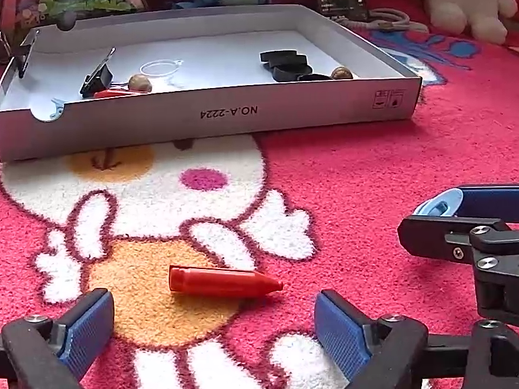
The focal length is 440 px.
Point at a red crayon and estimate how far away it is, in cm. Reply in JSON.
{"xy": [223, 281], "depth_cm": 17.3}
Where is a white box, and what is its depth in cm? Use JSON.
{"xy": [207, 116], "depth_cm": 27.3}
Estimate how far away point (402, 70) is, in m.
0.323
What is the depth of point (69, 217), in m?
0.217
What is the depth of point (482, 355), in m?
0.076
